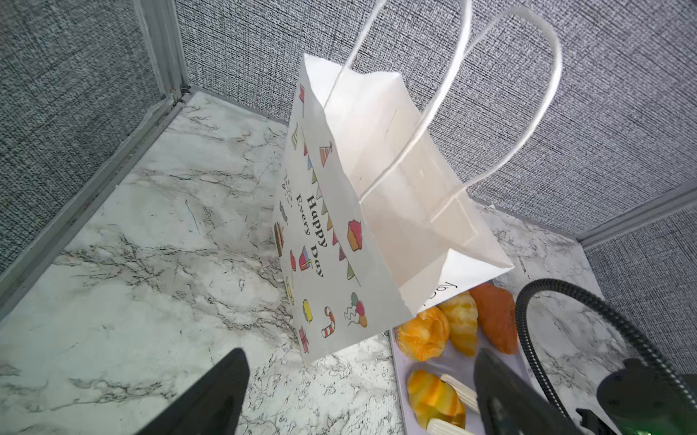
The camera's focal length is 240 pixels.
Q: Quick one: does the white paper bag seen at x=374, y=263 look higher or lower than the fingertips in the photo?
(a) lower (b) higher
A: b
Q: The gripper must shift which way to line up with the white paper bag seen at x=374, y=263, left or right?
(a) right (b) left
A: a
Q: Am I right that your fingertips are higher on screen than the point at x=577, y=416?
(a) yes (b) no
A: a
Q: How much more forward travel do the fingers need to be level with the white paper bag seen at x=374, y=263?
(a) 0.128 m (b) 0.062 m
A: b
